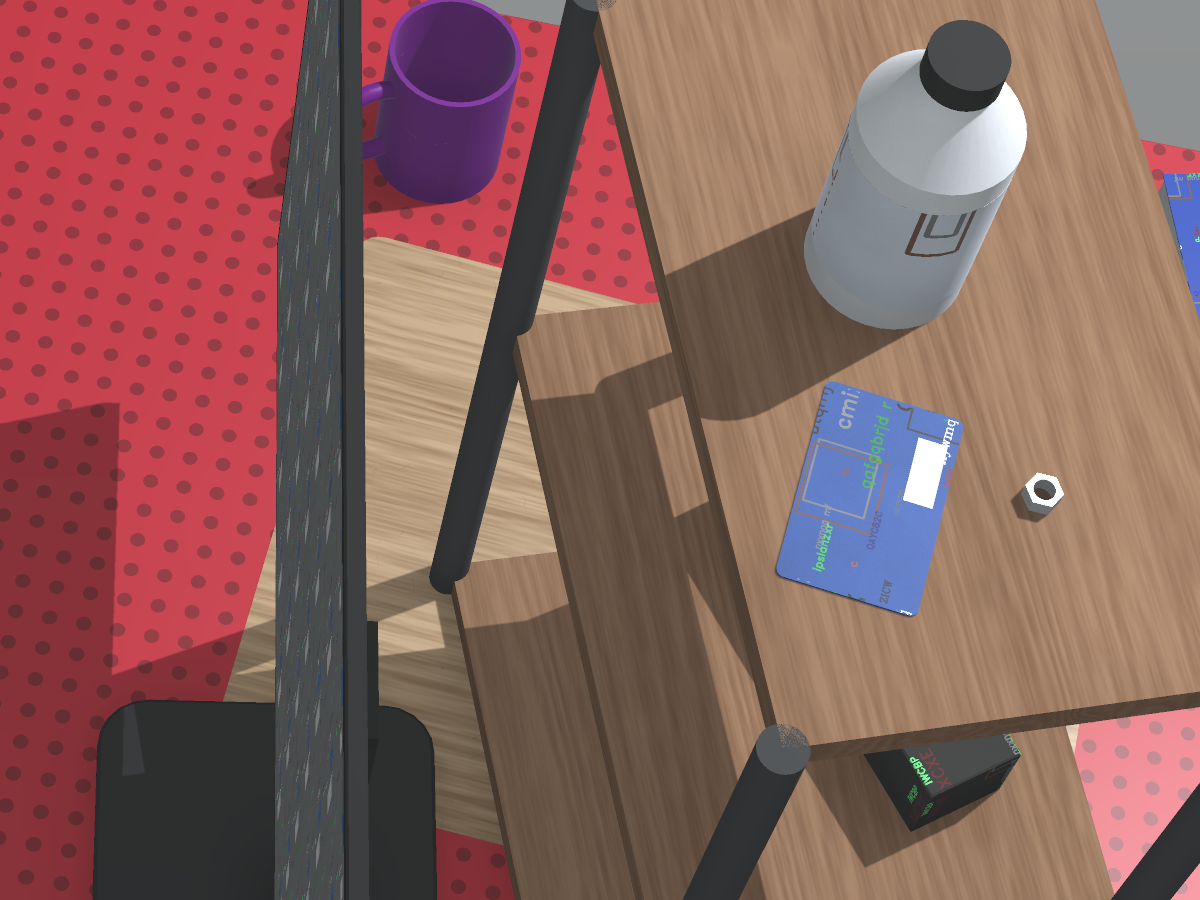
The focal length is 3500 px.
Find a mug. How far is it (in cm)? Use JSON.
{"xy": [450, 69], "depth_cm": 195.3}
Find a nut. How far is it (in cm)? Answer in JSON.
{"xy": [1046, 485], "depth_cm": 130.2}
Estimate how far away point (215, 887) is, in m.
1.729
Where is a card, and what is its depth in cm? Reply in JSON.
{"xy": [870, 499], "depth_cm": 129.1}
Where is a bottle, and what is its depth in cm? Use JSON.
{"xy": [917, 179], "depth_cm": 124.3}
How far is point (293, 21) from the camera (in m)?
1.993
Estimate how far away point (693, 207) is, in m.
1.341
